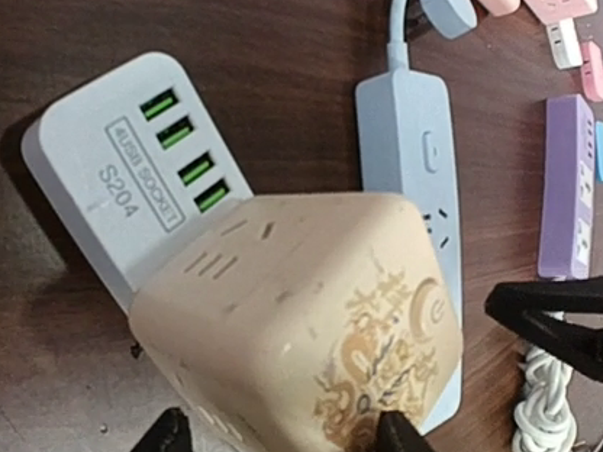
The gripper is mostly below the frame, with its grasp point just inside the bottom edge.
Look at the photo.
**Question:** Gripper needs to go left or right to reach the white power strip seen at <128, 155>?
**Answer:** left

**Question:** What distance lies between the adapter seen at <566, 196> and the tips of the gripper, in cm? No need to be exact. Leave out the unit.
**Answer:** 35

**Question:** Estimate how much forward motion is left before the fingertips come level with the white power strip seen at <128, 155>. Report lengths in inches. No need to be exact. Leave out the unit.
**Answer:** 2

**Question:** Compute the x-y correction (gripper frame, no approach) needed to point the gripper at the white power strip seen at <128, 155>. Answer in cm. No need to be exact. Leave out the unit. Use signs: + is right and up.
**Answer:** -4, 4

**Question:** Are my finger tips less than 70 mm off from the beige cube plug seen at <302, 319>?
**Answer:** Yes.

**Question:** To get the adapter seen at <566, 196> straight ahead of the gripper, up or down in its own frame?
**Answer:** down

